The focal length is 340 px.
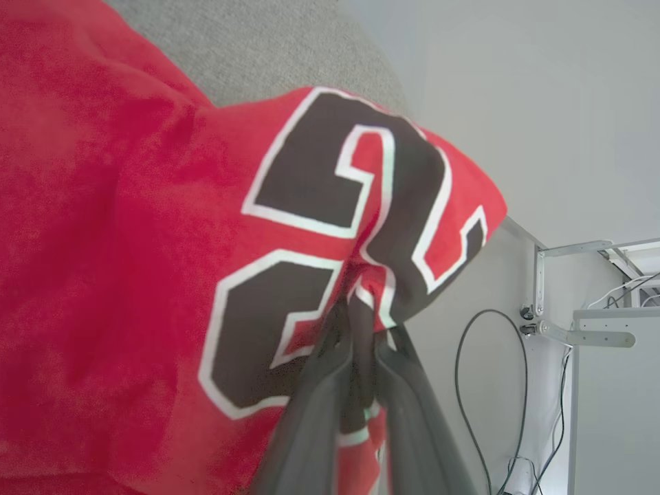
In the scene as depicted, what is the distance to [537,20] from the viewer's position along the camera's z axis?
1.338 feet

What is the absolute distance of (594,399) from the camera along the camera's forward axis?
0.755 metres

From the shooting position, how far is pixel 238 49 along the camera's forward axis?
0.195m

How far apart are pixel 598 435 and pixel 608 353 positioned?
0.196 m

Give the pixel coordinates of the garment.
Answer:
(93, 240)

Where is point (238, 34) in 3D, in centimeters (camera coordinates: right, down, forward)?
(-5.3, -12.4, 19.9)

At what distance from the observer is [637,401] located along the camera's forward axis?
2.262 feet

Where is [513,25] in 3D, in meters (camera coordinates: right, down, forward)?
(0.244, -0.296, 0.423)

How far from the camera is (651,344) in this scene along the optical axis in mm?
716

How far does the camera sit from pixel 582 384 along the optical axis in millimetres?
786

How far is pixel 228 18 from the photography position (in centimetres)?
19.8

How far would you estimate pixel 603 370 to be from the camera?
2.513 ft
